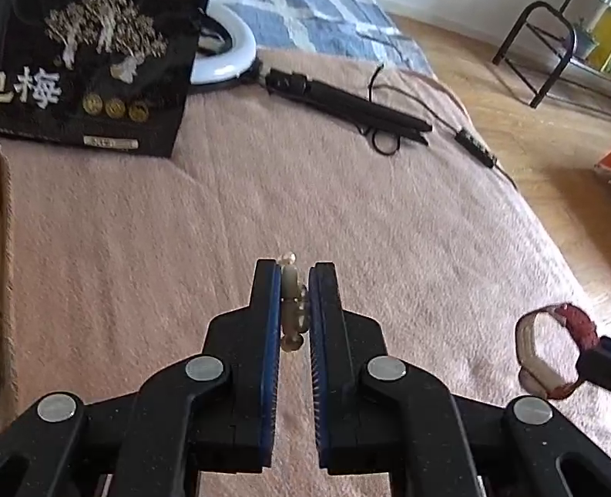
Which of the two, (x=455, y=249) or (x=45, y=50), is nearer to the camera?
(x=45, y=50)

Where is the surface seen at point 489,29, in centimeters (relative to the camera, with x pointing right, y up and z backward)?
(92.0, 103.1, -202.4)

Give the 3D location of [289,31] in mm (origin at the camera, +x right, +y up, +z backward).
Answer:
(-23, 323, -659)

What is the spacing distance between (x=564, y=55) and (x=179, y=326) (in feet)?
6.108

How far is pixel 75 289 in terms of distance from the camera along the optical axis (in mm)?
295

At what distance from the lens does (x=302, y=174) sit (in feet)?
1.495

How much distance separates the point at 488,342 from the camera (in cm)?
41.2

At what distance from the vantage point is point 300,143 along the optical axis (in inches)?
19.12

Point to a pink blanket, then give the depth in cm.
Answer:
[252, 224], 39.4 cm

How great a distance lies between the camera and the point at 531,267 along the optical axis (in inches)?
19.85

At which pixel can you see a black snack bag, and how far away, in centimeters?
[59,62], 31.2 centimeters

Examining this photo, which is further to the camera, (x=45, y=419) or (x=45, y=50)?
(x=45, y=50)

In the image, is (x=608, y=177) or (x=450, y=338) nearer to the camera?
(x=450, y=338)

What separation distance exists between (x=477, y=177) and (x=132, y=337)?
1.528 ft

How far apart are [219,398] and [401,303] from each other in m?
0.336

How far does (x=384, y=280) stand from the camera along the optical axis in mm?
409

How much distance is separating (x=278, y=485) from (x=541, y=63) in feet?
8.161

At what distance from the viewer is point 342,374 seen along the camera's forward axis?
88 millimetres

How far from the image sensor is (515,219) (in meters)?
0.552
